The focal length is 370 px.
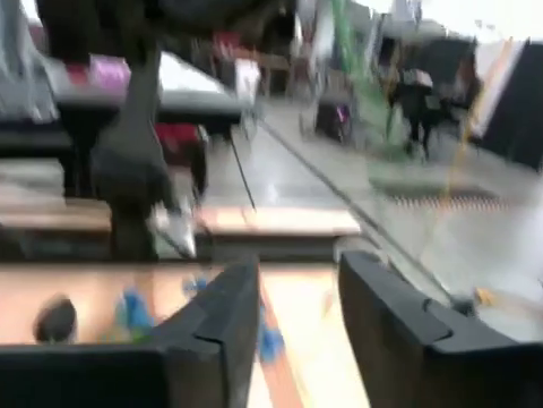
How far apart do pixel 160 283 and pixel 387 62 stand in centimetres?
521.8

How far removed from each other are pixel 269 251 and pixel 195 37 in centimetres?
38.1

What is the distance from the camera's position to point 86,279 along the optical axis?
0.453 meters

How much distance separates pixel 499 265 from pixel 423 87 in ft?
9.513

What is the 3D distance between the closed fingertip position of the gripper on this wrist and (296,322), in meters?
0.356

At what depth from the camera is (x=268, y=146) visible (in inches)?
181.92

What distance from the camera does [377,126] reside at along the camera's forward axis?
530.4 centimetres

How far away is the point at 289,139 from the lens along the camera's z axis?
5.095m

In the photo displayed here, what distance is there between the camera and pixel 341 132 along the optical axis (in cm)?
536.5

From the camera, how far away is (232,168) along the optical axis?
3.661 metres

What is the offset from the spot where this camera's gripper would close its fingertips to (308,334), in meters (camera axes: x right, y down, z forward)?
(0.034, 0.133, 0.315)

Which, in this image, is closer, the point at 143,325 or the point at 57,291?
the point at 143,325

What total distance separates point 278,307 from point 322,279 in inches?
4.01

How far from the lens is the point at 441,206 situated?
362.6 cm

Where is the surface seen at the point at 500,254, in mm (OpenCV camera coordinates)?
(1772, 391, 2845)

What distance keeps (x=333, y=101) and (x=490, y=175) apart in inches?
93.78

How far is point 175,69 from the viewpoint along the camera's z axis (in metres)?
1.229

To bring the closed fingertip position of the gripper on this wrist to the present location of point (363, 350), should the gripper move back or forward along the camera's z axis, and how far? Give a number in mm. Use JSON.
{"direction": "back", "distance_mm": 25}

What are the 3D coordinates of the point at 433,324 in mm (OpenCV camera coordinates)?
(28, 21, 64)

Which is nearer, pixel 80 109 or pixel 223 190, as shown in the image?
pixel 80 109

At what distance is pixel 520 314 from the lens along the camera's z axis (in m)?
2.145

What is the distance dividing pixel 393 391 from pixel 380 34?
216.39 inches

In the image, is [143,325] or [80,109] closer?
[143,325]

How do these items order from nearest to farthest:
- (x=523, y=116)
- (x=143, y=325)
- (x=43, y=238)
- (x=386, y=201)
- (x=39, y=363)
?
(x=39, y=363) → (x=143, y=325) → (x=43, y=238) → (x=386, y=201) → (x=523, y=116)

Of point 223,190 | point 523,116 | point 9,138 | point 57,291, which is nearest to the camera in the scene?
point 57,291

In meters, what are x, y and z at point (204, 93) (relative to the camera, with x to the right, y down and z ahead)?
(-0.181, -0.295, 0.977)

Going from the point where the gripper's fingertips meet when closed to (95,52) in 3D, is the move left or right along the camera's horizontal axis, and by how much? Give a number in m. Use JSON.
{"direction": "left", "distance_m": 0.143}
